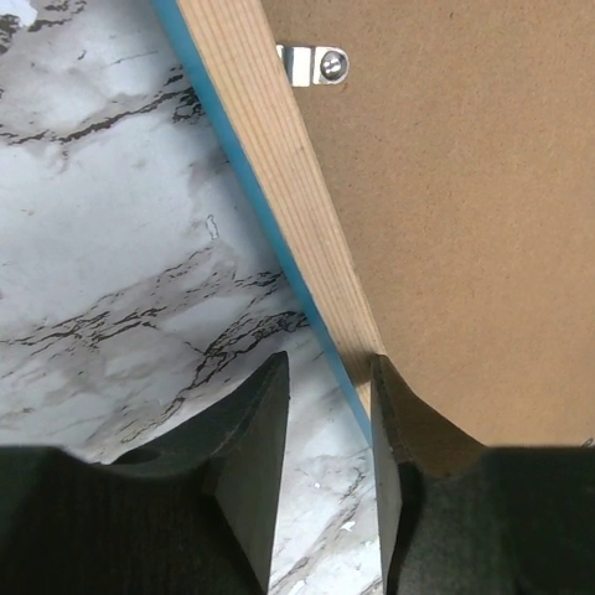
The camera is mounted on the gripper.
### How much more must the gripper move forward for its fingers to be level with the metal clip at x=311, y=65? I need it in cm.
about 2.6 cm

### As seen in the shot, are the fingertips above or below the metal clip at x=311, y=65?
below

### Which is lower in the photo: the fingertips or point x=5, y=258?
the fingertips

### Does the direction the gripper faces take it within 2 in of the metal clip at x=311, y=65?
no

